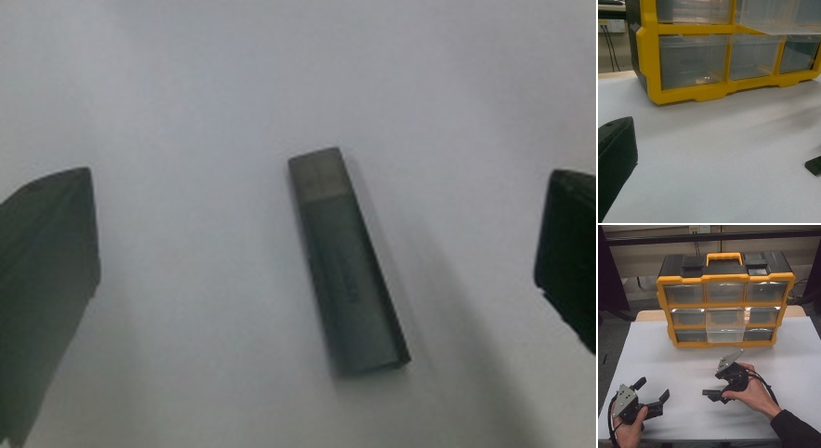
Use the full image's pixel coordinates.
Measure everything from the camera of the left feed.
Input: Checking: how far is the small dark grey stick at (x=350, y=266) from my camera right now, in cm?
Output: Approximately 14 cm.
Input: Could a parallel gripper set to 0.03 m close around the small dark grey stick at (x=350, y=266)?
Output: yes
